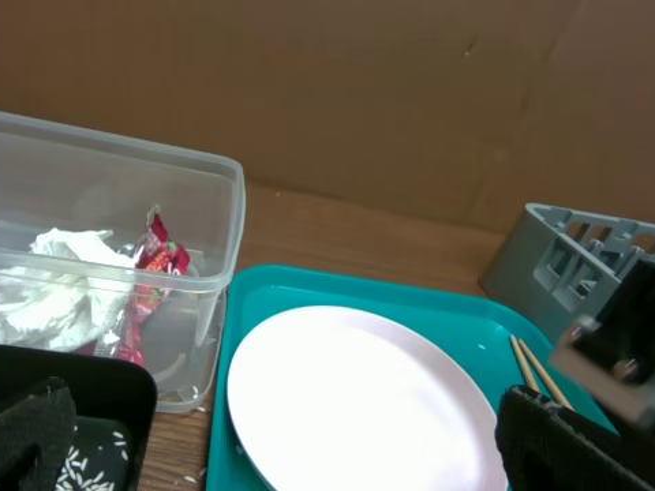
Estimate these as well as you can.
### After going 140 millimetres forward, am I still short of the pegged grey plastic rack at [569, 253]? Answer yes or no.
Yes

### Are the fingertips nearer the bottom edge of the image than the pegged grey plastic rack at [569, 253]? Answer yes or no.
Yes

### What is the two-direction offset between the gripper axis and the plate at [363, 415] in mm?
right: 52, down: 164

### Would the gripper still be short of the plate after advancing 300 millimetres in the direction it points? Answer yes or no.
No

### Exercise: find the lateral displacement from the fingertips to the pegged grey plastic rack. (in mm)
right: 267

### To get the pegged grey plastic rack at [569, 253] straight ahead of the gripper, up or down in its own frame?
down

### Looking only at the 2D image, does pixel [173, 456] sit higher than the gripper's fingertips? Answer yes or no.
No

